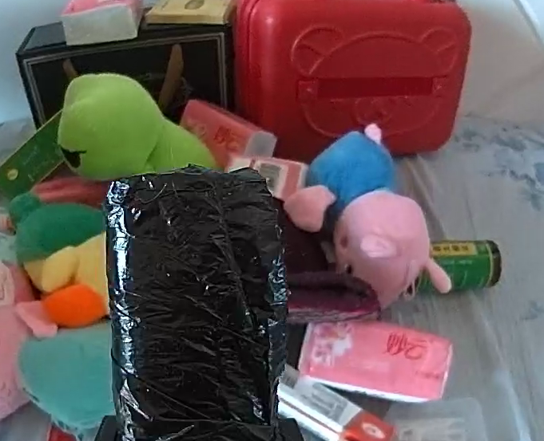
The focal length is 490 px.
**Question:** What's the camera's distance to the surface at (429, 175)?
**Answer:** 69.8 centimetres.

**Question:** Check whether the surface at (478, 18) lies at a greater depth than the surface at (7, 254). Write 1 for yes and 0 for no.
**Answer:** 1

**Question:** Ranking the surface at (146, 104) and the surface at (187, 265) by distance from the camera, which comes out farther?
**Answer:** The surface at (146, 104).

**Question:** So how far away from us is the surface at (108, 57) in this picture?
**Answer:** 59.6 centimetres.

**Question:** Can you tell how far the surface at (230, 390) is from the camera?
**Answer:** 9.2 centimetres.

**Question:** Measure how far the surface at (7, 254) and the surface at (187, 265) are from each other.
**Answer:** 42.6 centimetres.

